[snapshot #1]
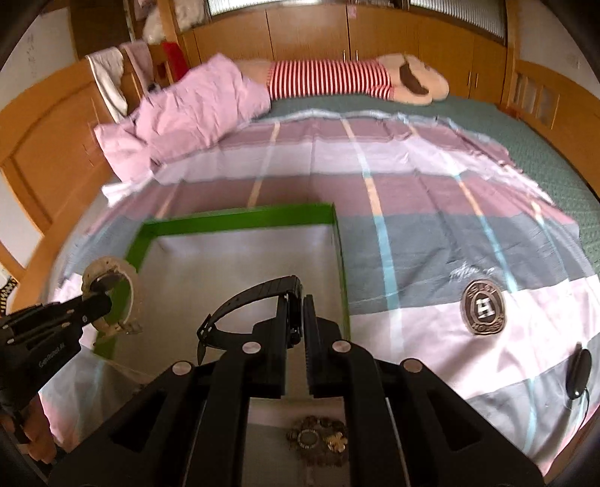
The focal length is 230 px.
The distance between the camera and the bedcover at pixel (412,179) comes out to 38 cm.
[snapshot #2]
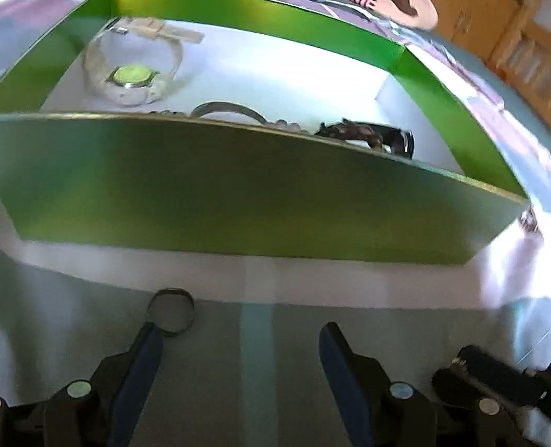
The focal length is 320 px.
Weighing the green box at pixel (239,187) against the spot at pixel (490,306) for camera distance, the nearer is the green box at pixel (239,187).
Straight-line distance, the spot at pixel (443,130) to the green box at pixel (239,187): 20 cm.
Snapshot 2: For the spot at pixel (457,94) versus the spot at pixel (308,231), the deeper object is the spot at pixel (457,94).
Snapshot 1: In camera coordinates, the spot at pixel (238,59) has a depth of 85 cm.
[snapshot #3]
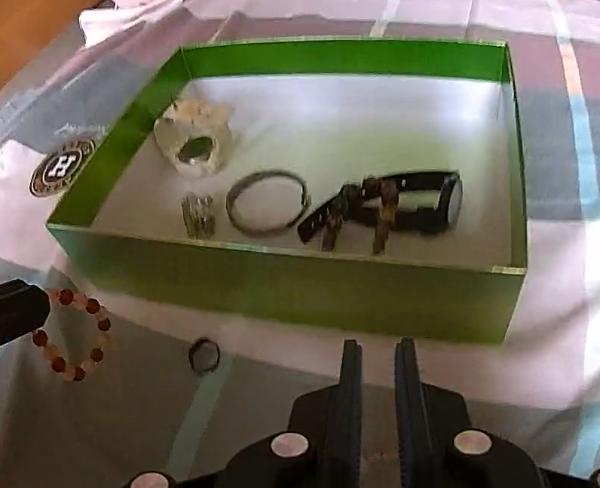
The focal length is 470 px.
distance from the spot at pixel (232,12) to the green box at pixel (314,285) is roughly 48 cm
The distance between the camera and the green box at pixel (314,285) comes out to 22 cm.
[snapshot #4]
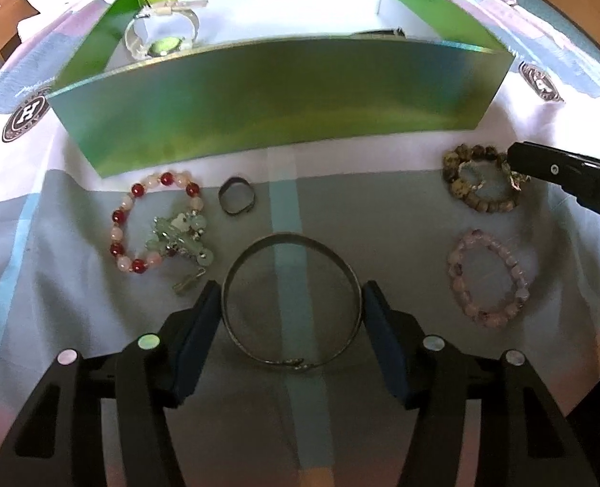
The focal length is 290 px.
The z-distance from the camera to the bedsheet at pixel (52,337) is 10 cm.
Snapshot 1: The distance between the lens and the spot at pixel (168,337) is 24 cm.
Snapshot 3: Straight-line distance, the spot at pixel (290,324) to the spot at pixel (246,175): 14 cm.
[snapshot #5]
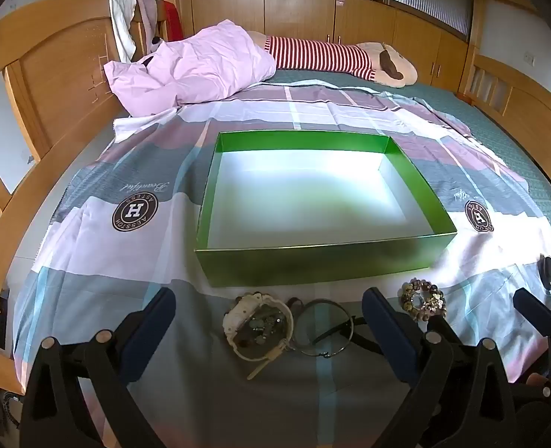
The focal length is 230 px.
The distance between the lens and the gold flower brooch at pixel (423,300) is 22 cm.
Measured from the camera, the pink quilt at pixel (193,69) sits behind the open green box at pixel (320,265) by 31 cm.
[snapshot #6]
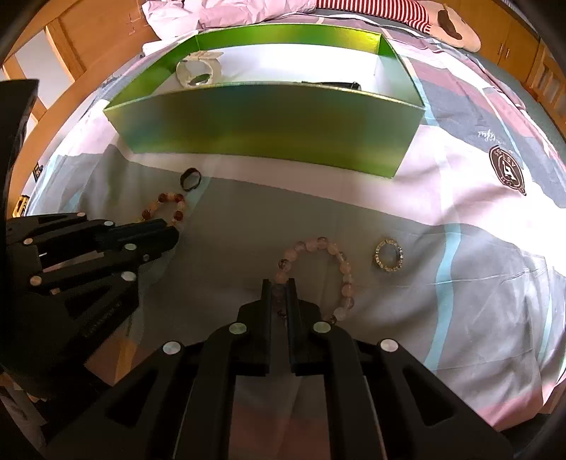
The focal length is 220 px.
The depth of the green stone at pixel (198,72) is 23 cm.
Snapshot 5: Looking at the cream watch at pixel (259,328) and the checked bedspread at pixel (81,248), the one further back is the checked bedspread.
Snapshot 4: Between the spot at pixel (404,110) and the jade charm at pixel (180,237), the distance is 14 cm.
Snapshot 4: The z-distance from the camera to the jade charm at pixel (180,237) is 13 cm.
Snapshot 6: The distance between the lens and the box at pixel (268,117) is 13 cm.
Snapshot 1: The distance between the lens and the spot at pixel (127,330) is 13 cm.
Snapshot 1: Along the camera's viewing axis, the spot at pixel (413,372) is 6 cm out.
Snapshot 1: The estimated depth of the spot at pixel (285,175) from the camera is 43 cm.
